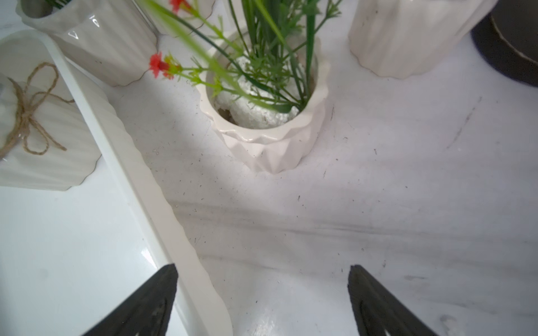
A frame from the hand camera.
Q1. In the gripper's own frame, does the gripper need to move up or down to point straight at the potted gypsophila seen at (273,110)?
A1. The gripper should go up.

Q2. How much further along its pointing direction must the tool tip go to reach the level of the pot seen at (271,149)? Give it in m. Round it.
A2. About 0.05 m.

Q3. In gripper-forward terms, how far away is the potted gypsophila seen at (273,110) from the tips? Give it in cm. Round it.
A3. Still 6 cm.

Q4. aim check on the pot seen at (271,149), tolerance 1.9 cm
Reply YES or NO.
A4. NO.

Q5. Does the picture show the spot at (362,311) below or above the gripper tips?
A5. The spot at (362,311) appears below the gripper tips in the picture.

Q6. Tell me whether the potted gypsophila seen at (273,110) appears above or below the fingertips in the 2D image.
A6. The potted gypsophila seen at (273,110) appears above the fingertips in the 2D image.

